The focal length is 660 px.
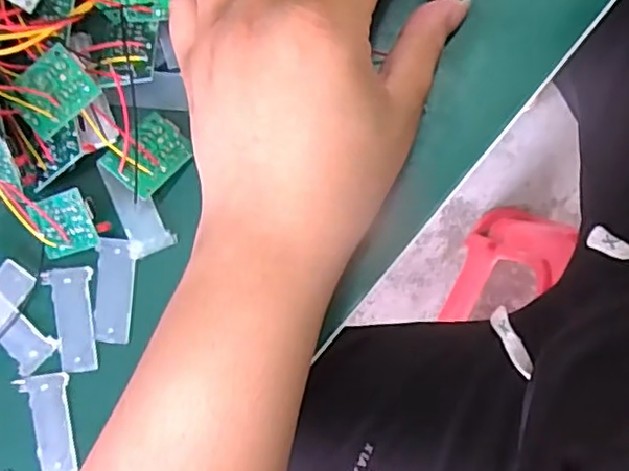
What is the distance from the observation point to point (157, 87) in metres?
0.31

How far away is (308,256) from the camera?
0.24 m

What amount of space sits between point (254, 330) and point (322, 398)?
0.24m

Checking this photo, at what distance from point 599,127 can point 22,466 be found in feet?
1.51

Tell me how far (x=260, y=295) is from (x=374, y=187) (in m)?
0.06

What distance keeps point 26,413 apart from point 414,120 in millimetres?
221

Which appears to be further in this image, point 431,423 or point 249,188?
point 431,423

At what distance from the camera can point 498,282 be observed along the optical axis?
99.5cm

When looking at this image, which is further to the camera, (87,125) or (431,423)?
(431,423)

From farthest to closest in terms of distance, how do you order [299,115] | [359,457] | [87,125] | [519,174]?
[519,174]
[359,457]
[87,125]
[299,115]

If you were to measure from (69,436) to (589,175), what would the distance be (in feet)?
1.39

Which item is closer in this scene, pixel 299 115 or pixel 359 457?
pixel 299 115

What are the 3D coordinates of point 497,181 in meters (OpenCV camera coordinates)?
(0.280, -0.082, 1.002)

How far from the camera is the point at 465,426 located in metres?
0.44

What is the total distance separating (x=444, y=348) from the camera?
1.581 ft

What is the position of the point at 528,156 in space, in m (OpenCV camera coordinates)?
(0.320, -0.118, 0.985)

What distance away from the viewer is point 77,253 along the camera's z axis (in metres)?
0.30

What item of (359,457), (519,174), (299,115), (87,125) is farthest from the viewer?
(519,174)

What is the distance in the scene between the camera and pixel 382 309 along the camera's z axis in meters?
1.02

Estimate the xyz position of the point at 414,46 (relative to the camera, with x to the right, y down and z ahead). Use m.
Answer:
(0.041, -0.077, 0.271)

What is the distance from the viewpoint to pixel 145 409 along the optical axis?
25.0cm

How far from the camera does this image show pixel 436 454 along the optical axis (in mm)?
430

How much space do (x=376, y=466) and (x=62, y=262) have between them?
0.24m
